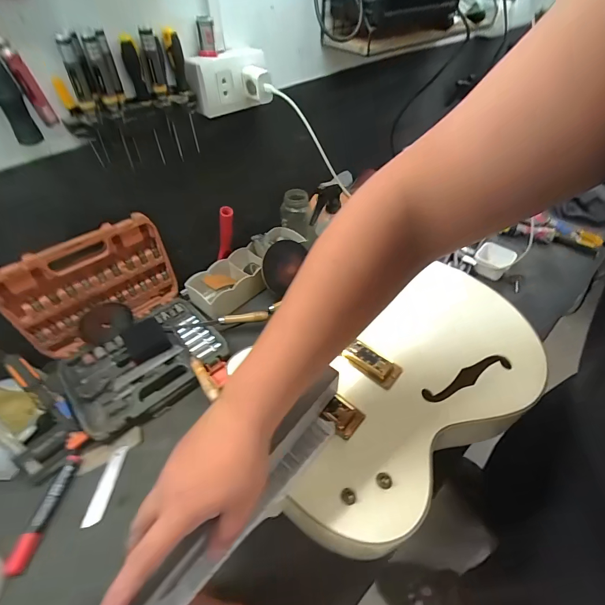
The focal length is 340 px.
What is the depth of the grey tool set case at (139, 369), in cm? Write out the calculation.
Edge pixels: (70, 411), (216, 330)
Physical size ≈ 29.5 cm
Size in the image = √((216 - 70)² + (411 - 330)²) = 167 px
Distance from the camera = focal length · physical size / size in the image = 340 · 29.5 / 167 = 60.1 cm
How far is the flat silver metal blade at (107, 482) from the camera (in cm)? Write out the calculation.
Edge pixels: (123, 446), (88, 528)
Physical size ≈ 12.7 cm
Size in the image = √((123 - 88)² + (528 - 446)²) = 89 px
Distance from the camera = focal length · physical size / size in the image = 340 · 12.7 / 89 = 48.5 cm
